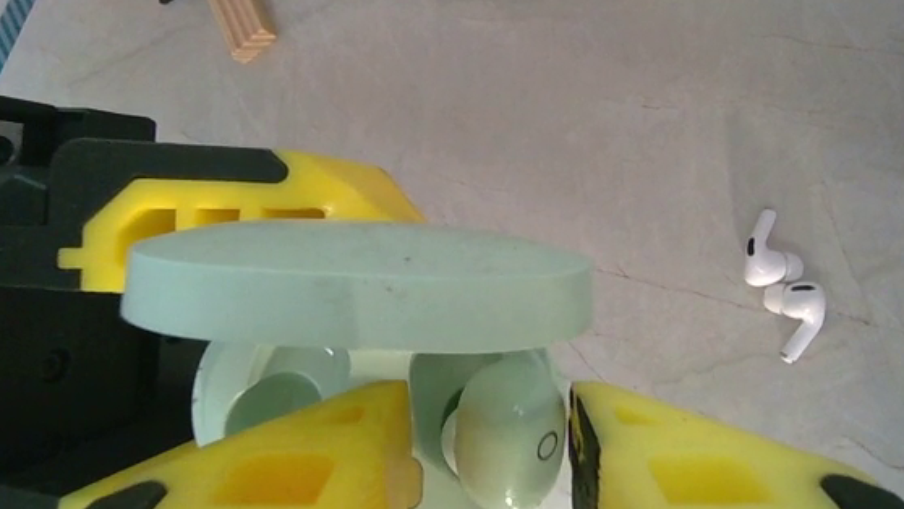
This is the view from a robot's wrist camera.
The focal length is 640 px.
Moving forward 50 centimetres along where it's aimed, does the hand stay short of the small wooden block?
a) Yes b) No
b) No
How far are the tips of the gripper jaws from the pale green earbud?
0.8 centimetres
In which lateral direction, left or right, does the small wooden block sit relative to the gripper?
a) right b) left
b) left
